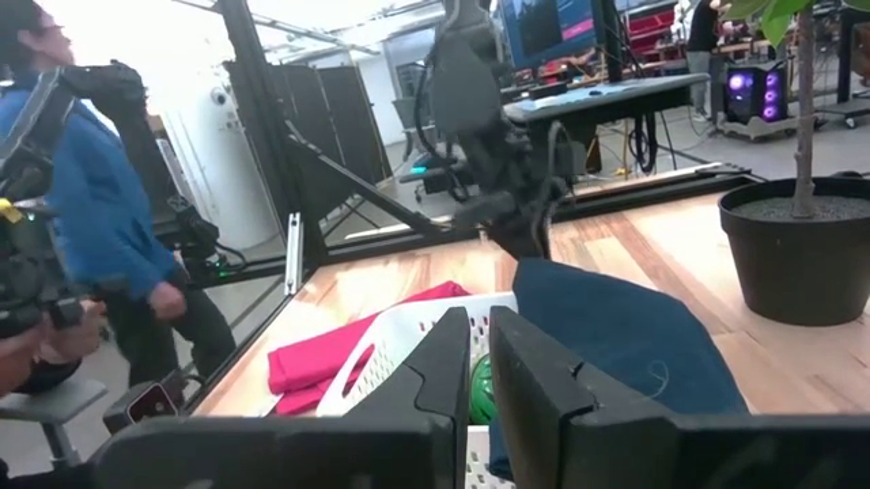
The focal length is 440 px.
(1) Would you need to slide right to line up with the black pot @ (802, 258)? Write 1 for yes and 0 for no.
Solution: 1
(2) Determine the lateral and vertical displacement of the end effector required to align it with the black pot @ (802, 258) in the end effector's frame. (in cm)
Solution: It's 27.5 centimetres to the right and 7.3 centimetres down in the gripper's frame.
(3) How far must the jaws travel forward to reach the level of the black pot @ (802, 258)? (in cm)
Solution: 22.1 centimetres ahead.
